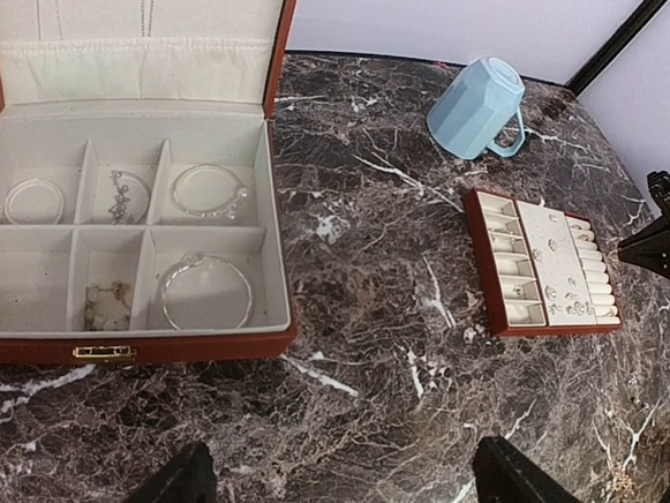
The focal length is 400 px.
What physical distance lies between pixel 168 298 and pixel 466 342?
0.250 metres

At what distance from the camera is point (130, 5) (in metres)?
0.212

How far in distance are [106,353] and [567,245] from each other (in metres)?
0.467

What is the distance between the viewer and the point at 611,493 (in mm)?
306

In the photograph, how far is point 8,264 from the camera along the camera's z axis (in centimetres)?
22.8

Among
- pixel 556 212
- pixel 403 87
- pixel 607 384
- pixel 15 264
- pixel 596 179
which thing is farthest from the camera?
pixel 596 179

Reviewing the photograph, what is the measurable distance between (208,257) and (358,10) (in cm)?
37.2

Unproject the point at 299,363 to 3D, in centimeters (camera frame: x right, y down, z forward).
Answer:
(-2.6, 8.2, 28.0)

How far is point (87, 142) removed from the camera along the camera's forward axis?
0.260 meters

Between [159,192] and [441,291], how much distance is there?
0.252 meters

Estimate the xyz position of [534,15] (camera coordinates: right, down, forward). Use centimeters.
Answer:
(34.1, -40.5, 53.6)

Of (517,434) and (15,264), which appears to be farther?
(517,434)

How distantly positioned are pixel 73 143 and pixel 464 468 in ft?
1.346

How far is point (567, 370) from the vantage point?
360mm

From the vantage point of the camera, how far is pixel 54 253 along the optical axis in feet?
0.806

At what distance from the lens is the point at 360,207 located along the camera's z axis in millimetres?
365

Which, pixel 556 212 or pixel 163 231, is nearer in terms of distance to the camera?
pixel 163 231

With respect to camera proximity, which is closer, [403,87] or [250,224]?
[250,224]

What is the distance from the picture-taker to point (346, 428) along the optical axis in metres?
0.268

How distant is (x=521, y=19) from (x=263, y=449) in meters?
0.704

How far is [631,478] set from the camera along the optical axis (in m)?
0.322

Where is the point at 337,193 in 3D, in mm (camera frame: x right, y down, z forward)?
(2, -54, 363)

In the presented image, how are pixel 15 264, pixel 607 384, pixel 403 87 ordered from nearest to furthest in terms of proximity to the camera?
pixel 15 264
pixel 607 384
pixel 403 87
